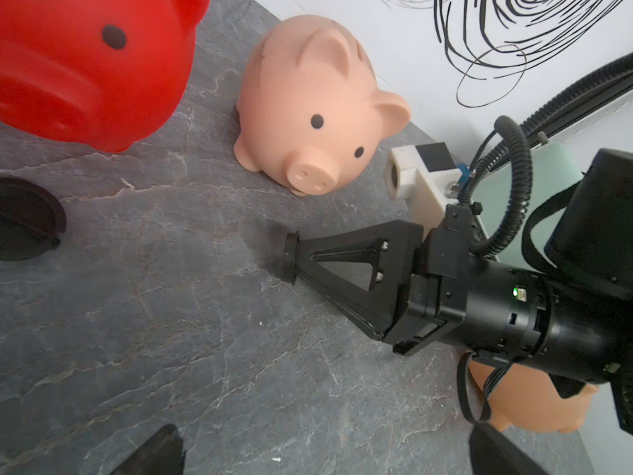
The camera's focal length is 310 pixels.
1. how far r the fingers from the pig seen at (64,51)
~0.144 m
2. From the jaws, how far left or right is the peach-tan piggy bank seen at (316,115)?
left: 0.005 m
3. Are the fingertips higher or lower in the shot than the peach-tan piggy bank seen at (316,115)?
lower
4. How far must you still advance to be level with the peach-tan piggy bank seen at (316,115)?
~0.137 m
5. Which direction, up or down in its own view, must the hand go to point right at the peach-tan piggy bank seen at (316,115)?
up
